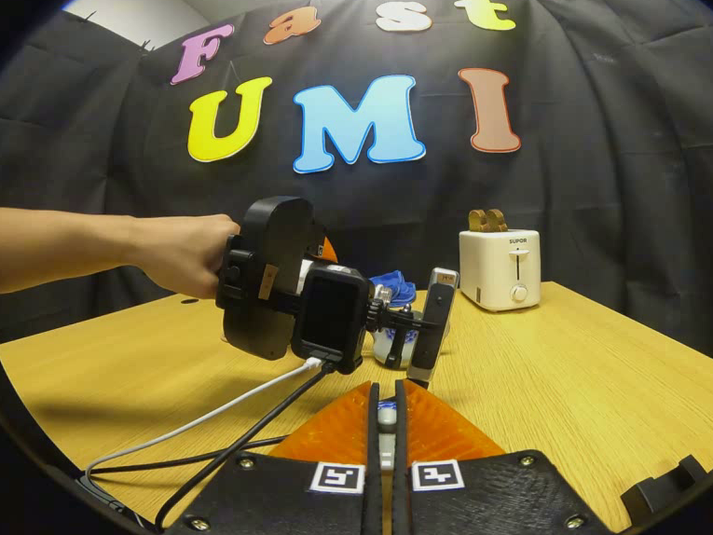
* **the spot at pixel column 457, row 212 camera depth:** 28.1 in
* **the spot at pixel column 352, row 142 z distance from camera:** 28.3 in
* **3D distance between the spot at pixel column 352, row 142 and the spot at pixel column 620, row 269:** 32.1 in
